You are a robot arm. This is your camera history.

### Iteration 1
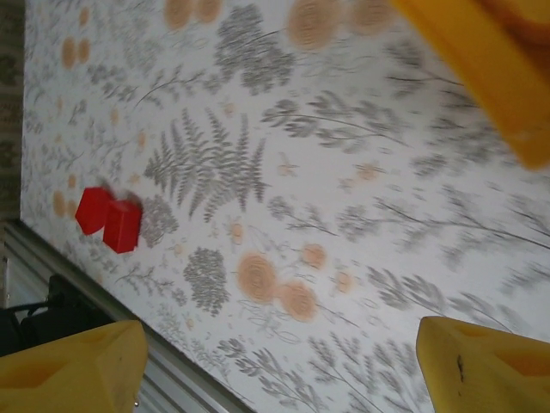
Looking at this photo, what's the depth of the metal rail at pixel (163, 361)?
It's about 35.4 cm away.

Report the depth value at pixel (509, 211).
17.0 cm or so.


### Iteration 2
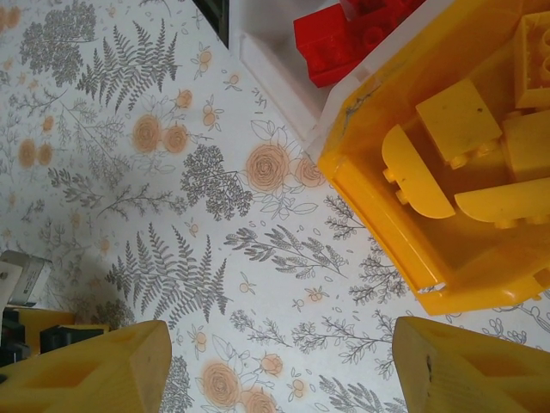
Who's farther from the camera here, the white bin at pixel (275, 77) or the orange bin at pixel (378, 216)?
I'd go with the white bin.

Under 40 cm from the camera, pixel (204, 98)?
Yes.

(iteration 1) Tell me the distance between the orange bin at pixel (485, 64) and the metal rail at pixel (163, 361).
About 37.4 cm, straight-line.

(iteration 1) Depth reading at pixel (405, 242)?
That's 20.2 cm.


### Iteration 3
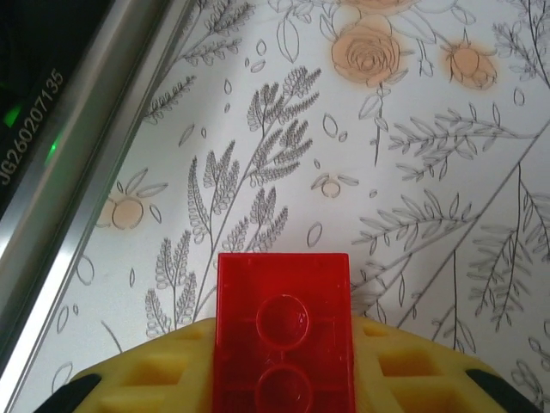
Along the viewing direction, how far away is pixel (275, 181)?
About 11.3 cm.

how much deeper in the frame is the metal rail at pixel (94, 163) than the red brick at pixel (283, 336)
3.8 cm behind.

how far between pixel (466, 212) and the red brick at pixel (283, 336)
About 7.3 cm apart.

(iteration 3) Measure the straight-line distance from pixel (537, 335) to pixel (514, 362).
Estimated: 1.1 cm.

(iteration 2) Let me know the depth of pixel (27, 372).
About 6.5 cm from the camera.

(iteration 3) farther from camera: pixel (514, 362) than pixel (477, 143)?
No.

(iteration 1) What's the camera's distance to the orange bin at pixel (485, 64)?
It's about 13.9 cm away.

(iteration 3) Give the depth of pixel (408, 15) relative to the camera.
Maybe 13.4 cm.

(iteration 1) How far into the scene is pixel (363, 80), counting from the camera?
Around 20.9 cm.

